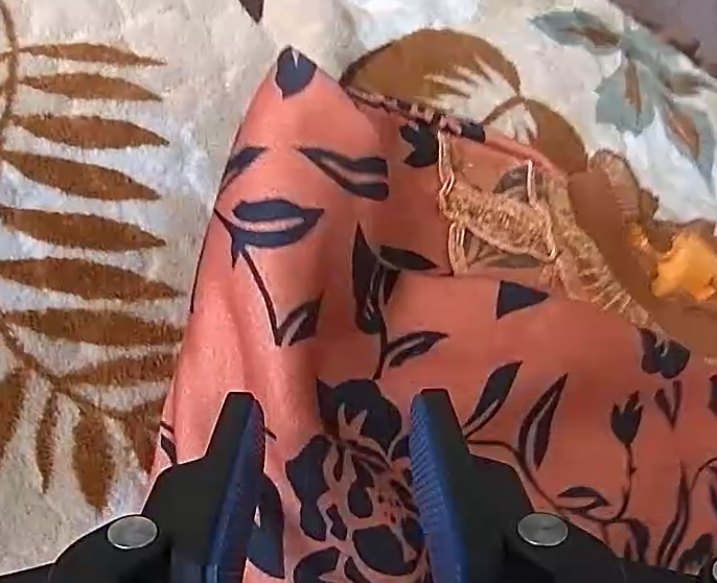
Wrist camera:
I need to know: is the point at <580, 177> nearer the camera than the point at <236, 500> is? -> No.
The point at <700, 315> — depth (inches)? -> 11.0 in.
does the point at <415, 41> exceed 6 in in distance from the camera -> Yes.
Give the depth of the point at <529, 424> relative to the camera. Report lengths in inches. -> 8.1 in.
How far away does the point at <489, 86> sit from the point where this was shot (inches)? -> 11.6 in.
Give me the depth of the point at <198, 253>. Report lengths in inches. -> 8.0 in.
